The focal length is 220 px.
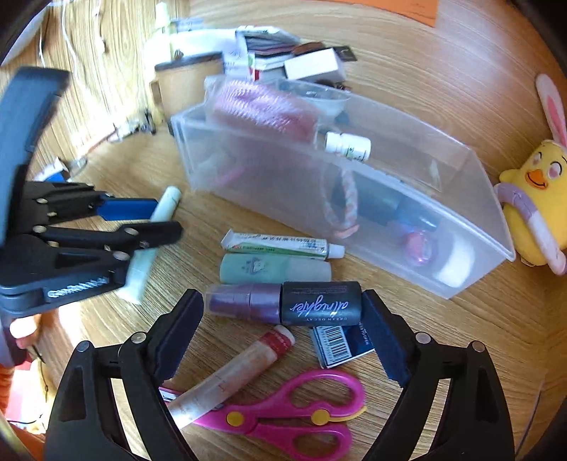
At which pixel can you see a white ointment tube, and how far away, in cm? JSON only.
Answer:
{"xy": [280, 244], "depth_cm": 14.6}

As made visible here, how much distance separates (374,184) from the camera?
0.341ft

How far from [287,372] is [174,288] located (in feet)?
0.30

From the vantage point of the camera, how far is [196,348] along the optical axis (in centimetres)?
11.4

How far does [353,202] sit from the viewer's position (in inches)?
4.77

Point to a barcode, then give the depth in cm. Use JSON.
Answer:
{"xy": [340, 344], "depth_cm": 11.3}

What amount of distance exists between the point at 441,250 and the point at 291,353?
111mm

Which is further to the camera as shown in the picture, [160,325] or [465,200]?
[465,200]

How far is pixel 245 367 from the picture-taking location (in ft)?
0.31

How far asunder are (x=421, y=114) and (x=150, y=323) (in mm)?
407

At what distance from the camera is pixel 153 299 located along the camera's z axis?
0.13 metres

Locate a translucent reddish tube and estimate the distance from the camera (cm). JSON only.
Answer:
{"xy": [230, 375], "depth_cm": 9.1}

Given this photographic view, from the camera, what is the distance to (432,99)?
0.22 metres

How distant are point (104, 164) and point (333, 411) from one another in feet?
1.26

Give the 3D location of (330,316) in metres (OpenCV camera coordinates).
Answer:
(0.025, 0.040, 0.102)

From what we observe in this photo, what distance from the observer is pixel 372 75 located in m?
0.24

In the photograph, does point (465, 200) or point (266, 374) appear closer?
point (266, 374)

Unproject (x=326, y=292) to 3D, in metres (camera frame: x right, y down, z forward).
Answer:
(0.024, 0.029, 0.107)

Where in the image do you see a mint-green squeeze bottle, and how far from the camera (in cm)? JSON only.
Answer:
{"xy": [273, 269], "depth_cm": 13.5}

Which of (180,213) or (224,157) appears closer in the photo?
(224,157)

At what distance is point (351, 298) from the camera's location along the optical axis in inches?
4.04

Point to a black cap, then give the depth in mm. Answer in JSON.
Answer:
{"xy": [283, 305], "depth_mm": 107}
